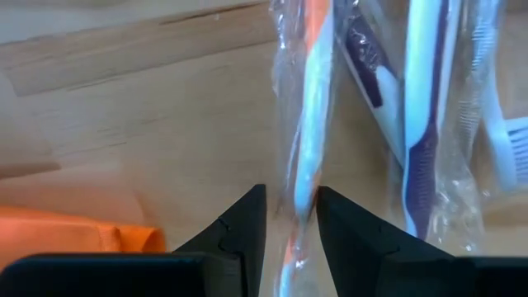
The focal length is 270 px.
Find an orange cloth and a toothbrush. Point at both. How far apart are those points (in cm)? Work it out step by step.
Orange cloth: pixel (37, 231), depth ~ 9.4 cm
Toothbrush: pixel (365, 56), depth ~ 9.0 cm
Offset across the image ~ 13.0 cm
Depth offset = 9.4 - 9.0 = 0.4 cm
Distance = sqrt(offset across the image**2 + depth offset**2) = sqrt(13.0**2 + 0.4**2) = 13.0 cm
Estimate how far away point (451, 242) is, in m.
0.127
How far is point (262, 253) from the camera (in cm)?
8.5
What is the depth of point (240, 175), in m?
0.109
